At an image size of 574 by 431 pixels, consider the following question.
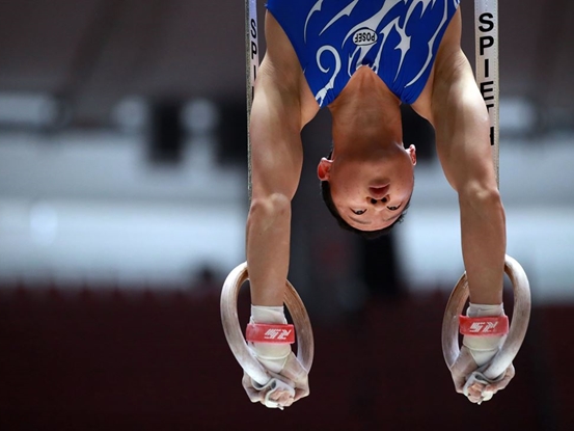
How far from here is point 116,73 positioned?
16451mm

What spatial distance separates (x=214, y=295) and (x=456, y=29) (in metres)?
9.70

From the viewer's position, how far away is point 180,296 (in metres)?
15.8

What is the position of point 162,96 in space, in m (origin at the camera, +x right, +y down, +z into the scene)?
(-1.25, -1.20, 16.50)

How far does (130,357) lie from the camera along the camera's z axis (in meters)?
15.1

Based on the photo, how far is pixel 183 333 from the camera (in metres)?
15.5

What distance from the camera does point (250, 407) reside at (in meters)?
14.8

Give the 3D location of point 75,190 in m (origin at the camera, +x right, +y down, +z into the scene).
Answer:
(-2.12, -0.25, 16.49)

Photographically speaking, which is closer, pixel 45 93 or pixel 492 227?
pixel 492 227

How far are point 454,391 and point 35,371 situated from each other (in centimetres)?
380

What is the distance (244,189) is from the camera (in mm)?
16621

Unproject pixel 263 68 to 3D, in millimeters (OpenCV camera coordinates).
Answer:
(-91, -564, 6300)

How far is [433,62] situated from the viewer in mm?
6260

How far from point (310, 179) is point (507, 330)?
33.8ft

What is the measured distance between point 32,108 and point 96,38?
3.70ft

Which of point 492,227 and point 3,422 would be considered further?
point 3,422

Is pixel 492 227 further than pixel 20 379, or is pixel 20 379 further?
pixel 20 379

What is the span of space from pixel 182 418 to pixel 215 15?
3.83m

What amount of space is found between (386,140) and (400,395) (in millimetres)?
8969

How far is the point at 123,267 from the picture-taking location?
635 inches

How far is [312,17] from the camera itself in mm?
6220
